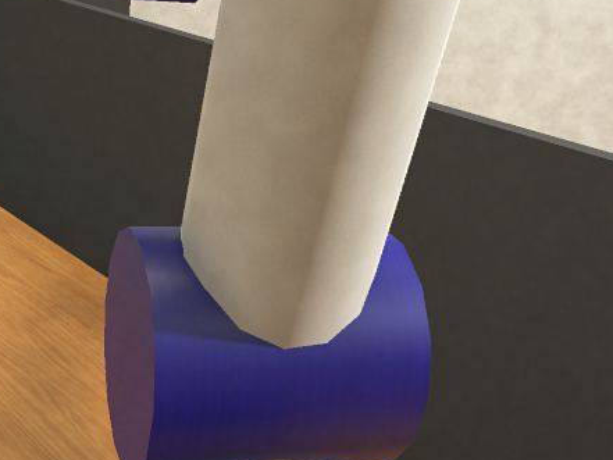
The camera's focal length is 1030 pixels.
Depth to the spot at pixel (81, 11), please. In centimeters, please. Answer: 114.9
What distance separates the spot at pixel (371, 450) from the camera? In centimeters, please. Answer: 43.3
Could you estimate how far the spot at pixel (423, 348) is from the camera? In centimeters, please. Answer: 41.8
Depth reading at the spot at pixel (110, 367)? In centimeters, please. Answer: 46.0
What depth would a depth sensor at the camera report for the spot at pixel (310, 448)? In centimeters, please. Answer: 41.6
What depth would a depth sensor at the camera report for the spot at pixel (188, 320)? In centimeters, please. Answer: 38.6
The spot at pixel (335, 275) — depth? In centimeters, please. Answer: 38.3
